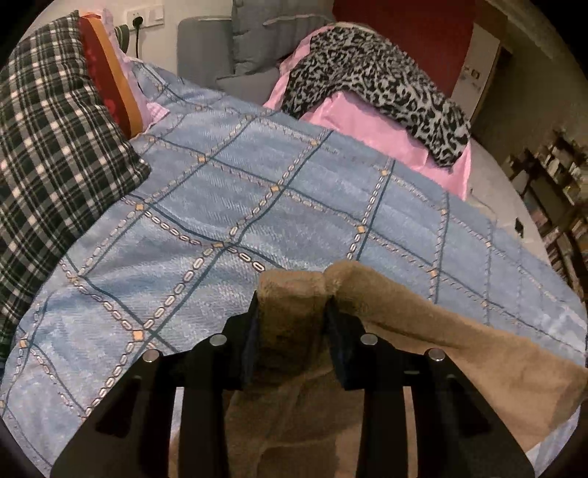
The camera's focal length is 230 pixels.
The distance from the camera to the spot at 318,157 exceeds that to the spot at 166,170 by 0.05 m.
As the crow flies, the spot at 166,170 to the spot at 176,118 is 0.15 m.
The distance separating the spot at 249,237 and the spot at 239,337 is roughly 0.18 m.
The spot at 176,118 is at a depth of 0.36 m.
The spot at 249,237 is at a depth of 0.25 m.
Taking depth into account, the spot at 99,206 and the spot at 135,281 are 0.13 m apart.
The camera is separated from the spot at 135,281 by 0.18 m.
